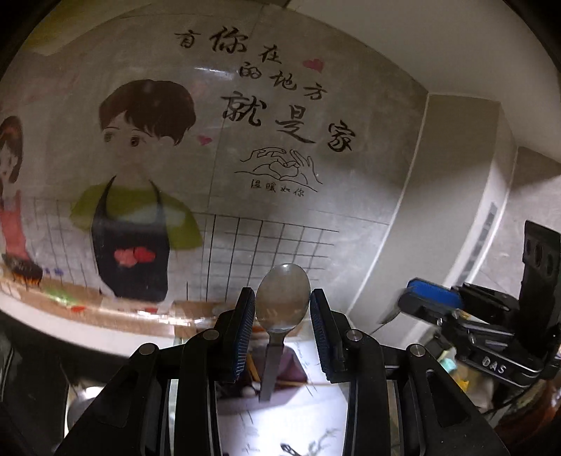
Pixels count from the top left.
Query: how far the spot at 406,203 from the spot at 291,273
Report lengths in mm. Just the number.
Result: 420
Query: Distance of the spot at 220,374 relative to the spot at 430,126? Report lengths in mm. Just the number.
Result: 543
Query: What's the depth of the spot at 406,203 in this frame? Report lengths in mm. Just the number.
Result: 428
